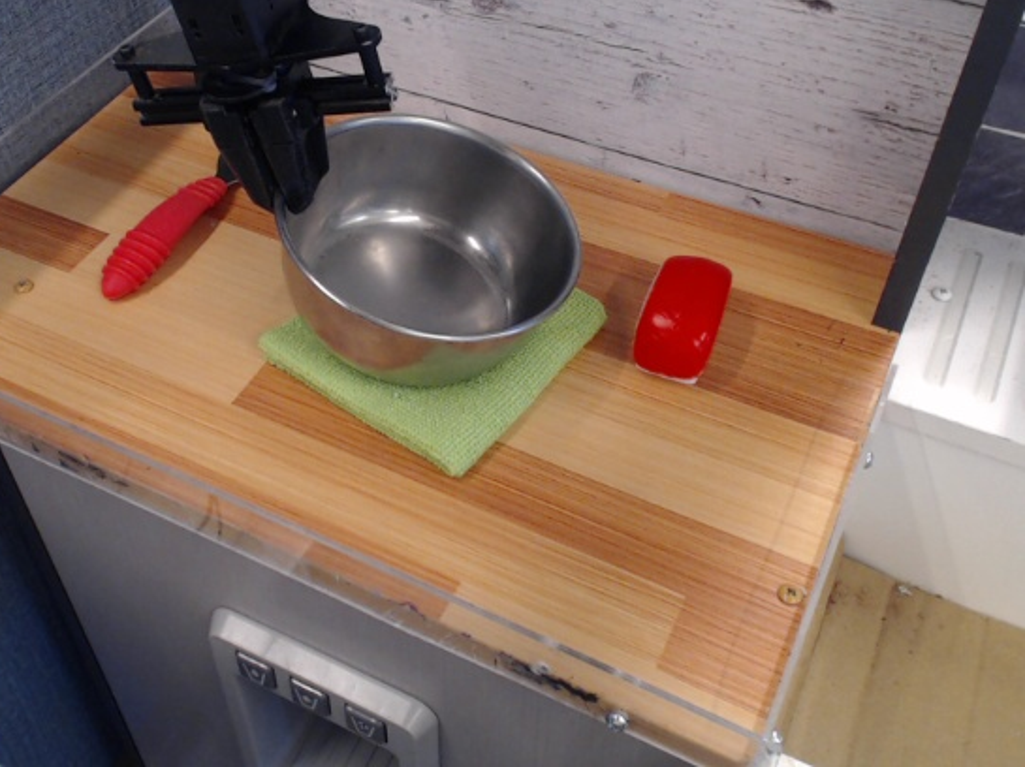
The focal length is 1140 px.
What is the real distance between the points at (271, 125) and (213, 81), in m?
0.027
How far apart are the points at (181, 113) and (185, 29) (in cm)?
4.3
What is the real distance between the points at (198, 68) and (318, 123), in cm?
5.1
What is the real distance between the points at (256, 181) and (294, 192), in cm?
1.5
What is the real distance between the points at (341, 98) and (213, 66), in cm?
4.5
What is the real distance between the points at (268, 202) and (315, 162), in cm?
2.3
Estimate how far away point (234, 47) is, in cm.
39.0
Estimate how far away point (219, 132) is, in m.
0.414
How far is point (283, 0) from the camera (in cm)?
40.2
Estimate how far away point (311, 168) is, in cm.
41.9
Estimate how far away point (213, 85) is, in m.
0.411
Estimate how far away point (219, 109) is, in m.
0.407
